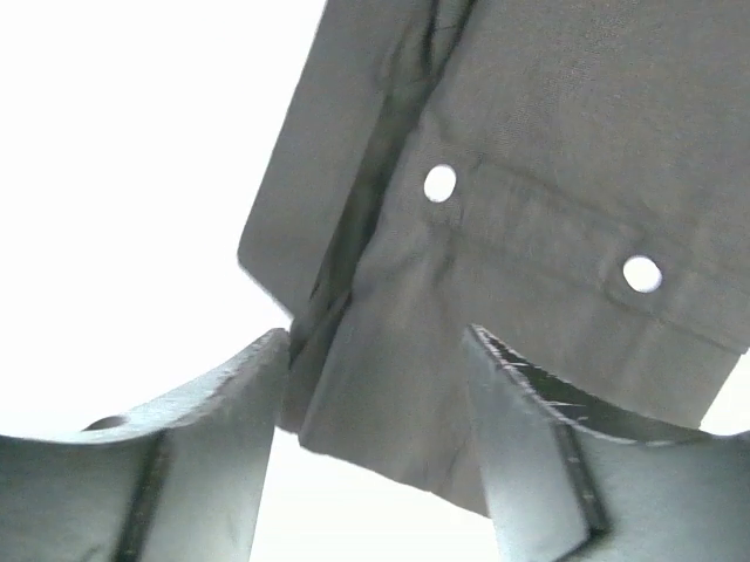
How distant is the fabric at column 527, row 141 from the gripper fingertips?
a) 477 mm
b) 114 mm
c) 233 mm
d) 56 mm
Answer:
b)
